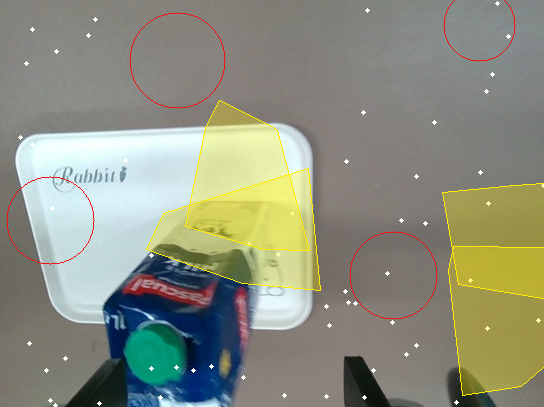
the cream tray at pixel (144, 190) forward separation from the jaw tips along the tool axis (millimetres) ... 228
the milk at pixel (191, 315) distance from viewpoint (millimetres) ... 191
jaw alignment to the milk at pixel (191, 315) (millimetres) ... 24 left; 12 up
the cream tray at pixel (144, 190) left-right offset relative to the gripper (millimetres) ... 106 left
